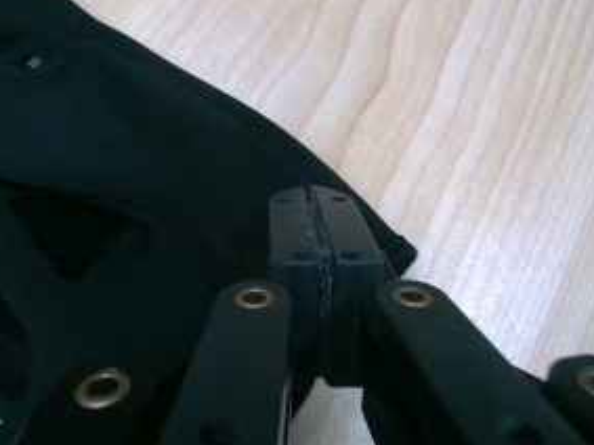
(1) Depth order question: does the point at x=406, y=288 come after the point at x=341, y=439 going away from the camera?
Solution: no
(2) Range to the point at x=210, y=59?
Solution: 143mm
(3) What's the camera's distance to the point at x=32, y=387?
Solution: 91mm
(4) Which is farther from the spot the photo was taken from, the point at x=590, y=152 or the point at x=227, y=332?
Solution: the point at x=590, y=152
(5) What's the as-the-crow-flies distance from the point at x=406, y=288 to the point at x=210, y=59?
Solution: 100mm
(6) Compute the norm of the vector from the point at x=227, y=332 to the point at x=217, y=108.
Solution: 77mm
(7) Tell me the distance from the camera to the point at x=217, y=108.
Solution: 125mm
